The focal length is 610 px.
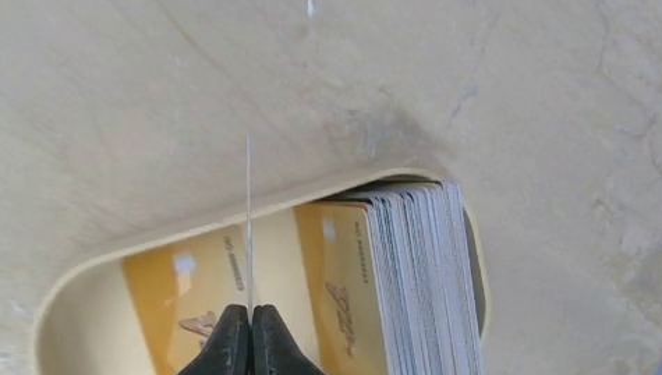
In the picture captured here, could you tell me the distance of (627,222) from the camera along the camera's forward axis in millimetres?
356

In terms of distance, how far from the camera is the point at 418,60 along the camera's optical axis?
0.302 m

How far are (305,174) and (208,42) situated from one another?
7.3 cm

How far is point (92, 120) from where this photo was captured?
0.813 feet

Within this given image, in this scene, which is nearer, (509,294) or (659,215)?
(509,294)

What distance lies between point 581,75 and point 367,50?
12.1 centimetres

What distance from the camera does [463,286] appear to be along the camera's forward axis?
0.255m

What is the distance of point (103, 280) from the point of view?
25.2 centimetres

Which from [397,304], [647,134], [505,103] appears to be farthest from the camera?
[647,134]

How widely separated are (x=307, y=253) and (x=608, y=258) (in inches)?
7.07

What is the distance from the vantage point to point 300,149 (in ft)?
0.926

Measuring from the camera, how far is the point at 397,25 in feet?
0.975

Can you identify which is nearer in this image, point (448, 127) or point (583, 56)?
point (448, 127)

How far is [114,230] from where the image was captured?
0.253 meters

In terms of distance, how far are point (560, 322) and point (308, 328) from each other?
14.8 cm

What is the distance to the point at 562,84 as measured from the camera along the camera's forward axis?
1.094 ft

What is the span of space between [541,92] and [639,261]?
0.382ft

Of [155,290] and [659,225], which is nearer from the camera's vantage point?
[155,290]

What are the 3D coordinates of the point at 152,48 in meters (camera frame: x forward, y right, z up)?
(0.256, -0.076, 0.059)

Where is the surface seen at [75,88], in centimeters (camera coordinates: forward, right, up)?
(24.5, -10.6, 4.1)

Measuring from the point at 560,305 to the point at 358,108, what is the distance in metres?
0.160

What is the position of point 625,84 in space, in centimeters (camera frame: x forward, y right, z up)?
(34.8, 15.4, 5.3)

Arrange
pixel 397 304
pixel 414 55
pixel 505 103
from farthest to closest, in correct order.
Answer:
pixel 505 103 > pixel 414 55 > pixel 397 304
